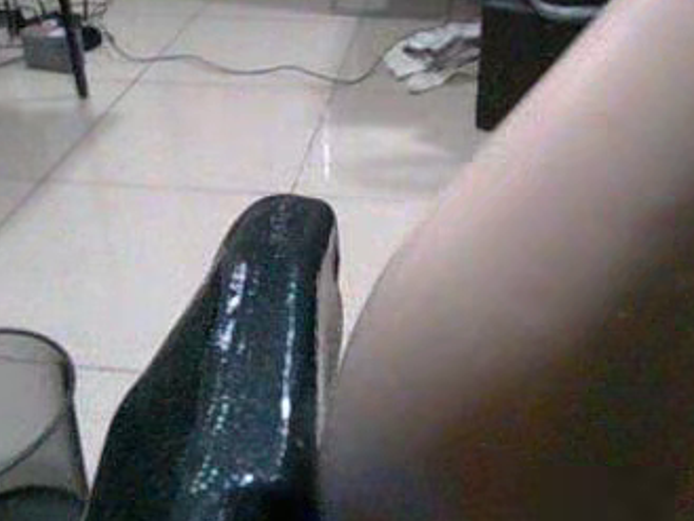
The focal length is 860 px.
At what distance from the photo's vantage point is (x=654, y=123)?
7.0 cm

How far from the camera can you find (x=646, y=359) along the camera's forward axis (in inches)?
2.87

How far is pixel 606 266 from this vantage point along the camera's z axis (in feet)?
0.236

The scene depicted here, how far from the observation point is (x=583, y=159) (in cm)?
7.4

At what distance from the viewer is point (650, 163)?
70 mm

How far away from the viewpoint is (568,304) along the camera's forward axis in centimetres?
7.4

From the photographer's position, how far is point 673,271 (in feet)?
0.229
